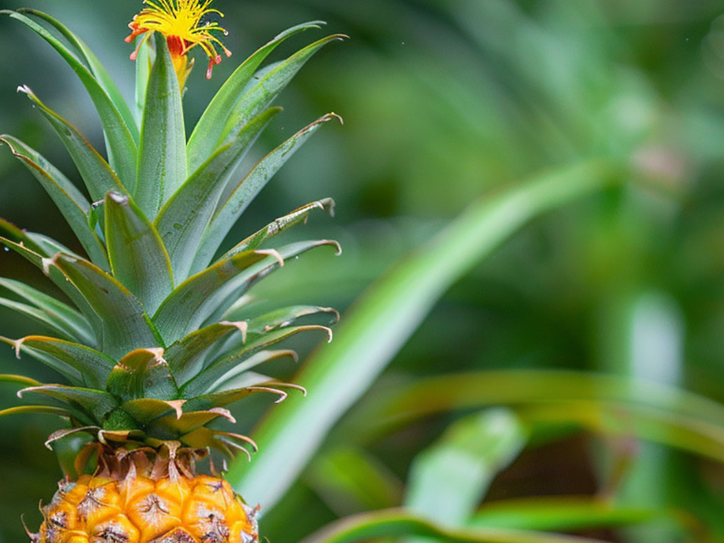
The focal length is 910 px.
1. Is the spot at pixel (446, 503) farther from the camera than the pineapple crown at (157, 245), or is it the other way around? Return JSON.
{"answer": "spot at pixel (446, 503)"}
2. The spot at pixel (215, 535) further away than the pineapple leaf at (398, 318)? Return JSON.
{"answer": false}
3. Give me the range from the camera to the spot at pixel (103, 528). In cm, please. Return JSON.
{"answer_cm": 31.7}
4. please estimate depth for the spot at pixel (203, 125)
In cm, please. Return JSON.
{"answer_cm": 33.5}
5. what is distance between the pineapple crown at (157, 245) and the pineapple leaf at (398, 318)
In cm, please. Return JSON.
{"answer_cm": 20.1}
